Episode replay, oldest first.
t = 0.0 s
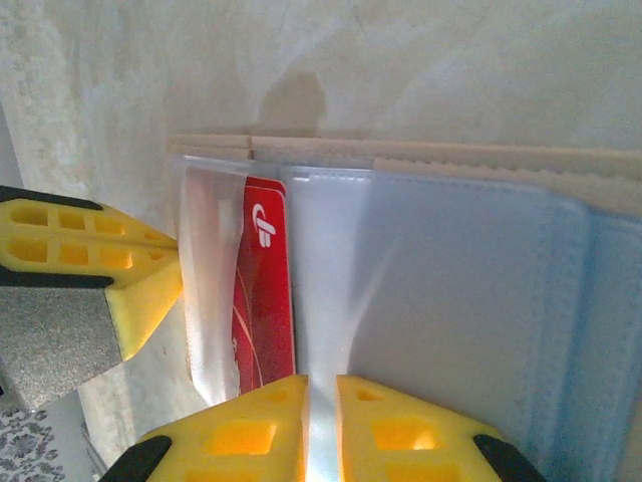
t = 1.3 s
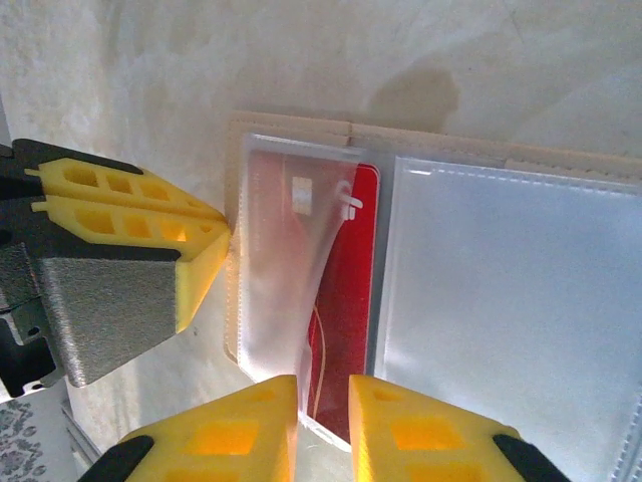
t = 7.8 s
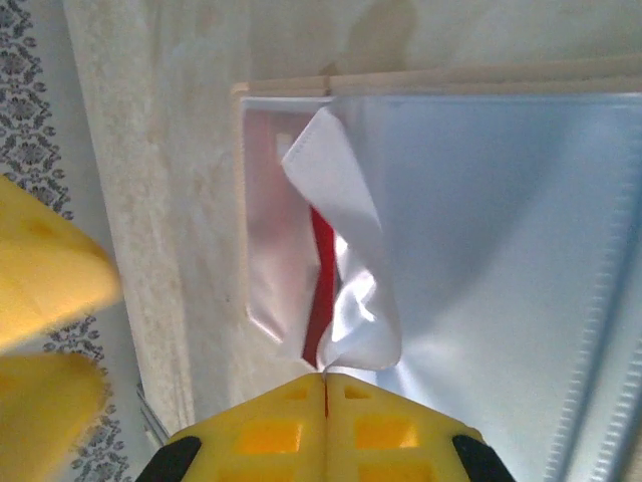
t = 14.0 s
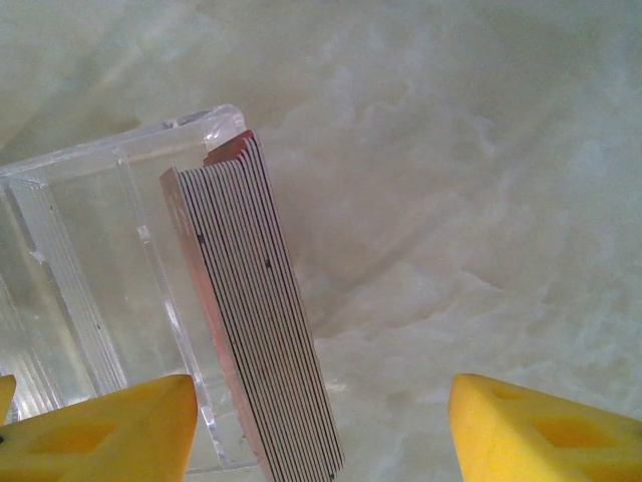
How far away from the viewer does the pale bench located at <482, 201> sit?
I'd estimate 6.7 inches.
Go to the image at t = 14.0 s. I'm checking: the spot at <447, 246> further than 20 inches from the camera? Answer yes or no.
No.
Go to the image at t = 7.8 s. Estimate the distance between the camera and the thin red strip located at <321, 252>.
Maybe 5.4 inches.
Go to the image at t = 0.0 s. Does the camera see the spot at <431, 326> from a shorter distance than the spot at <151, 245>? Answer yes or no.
Yes.
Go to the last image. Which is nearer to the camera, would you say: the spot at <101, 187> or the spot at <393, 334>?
The spot at <101, 187>, it seems.
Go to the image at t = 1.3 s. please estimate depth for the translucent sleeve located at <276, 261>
5.3 inches, roughly.
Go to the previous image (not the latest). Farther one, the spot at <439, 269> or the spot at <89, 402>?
I'd go with the spot at <439, 269>.
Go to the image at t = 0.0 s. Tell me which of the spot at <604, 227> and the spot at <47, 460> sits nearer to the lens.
The closer one is the spot at <604, 227>.
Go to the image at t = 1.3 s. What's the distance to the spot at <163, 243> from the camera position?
Approximately 4.8 inches.
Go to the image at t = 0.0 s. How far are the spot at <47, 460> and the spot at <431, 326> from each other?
Approximately 26.6 inches.
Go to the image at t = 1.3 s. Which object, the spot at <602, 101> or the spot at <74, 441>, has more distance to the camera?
The spot at <74, 441>, I'd say.
